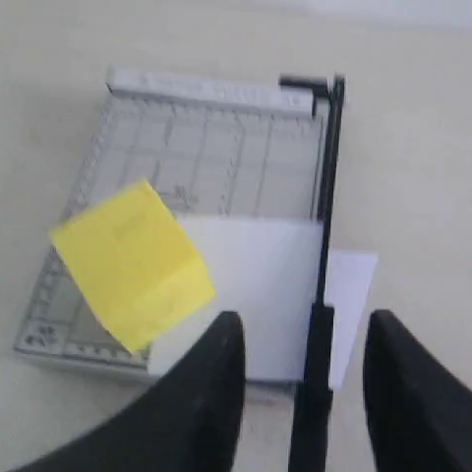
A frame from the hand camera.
Please estimate the real-world length of the paper at <138, 270>, taking its longest visible dimension. Roughly is fine.
3in.
What's the camera's distance to the paper at <138, 270>? Roughly is fine.
10in.
